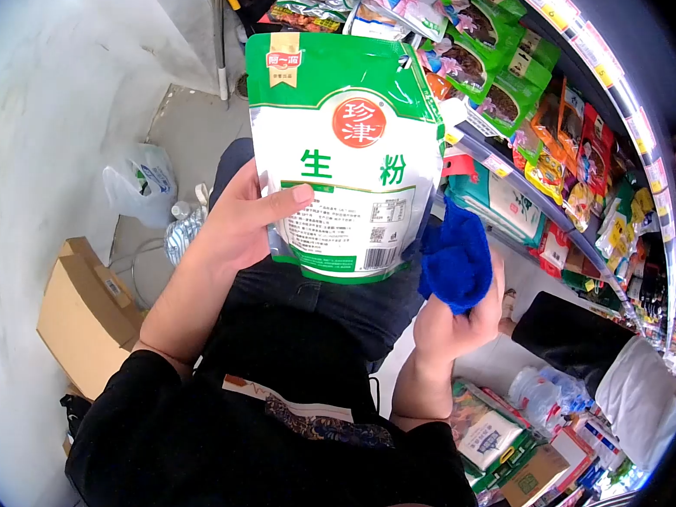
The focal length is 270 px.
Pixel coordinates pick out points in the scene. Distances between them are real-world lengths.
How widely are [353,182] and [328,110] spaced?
0.055 meters

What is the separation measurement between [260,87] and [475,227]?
0.172 metres

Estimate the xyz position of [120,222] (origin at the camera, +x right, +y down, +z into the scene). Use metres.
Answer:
(-0.944, -0.128, 0.866)

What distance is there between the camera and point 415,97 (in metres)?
0.157

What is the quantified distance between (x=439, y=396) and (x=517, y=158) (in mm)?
498

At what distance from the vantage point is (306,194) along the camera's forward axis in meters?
0.187

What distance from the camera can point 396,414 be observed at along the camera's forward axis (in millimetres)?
356

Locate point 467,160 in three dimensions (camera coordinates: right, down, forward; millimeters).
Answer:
(380, -264, 671)

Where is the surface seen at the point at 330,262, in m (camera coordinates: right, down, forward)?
(-0.007, 0.008, 0.233)

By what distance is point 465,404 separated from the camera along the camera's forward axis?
1.017 m

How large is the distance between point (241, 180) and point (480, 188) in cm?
78.9

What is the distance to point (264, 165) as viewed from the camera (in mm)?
186

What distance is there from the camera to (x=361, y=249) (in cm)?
22.7

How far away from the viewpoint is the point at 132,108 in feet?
2.097

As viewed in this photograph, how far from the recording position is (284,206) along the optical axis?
0.609 feet

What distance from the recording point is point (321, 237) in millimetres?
216

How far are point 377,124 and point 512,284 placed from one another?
54.19 inches
